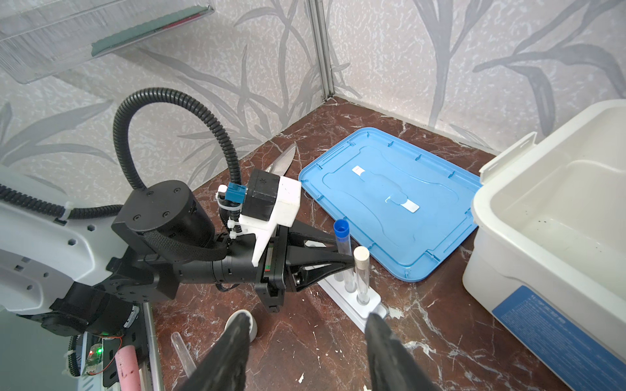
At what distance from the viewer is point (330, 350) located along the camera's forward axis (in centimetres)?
31.6

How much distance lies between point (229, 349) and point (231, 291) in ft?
1.229

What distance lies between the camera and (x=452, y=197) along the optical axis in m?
0.410

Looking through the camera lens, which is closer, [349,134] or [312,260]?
[312,260]

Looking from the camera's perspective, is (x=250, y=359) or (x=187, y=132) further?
(x=187, y=132)

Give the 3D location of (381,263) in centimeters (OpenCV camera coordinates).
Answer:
(12.6, 10.3, 36.2)

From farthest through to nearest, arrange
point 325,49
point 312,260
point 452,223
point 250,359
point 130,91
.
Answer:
point 325,49 → point 130,91 → point 452,223 → point 250,359 → point 312,260

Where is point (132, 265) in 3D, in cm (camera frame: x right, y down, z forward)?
(-18.1, 6.7, 23.1)

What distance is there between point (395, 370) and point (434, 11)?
0.587m

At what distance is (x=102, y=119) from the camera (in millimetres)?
518

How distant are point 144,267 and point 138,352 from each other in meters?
0.248

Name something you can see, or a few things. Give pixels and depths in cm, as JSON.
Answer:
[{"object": "white six-hole rack", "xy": [359, 308], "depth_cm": 29.4}]

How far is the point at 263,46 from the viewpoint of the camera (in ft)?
2.078

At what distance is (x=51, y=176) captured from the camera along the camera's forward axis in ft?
1.689

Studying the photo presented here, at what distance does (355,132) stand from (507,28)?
0.314m

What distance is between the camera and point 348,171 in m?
0.517

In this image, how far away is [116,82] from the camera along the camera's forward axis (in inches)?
19.68

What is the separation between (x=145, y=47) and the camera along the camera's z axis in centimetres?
49.9
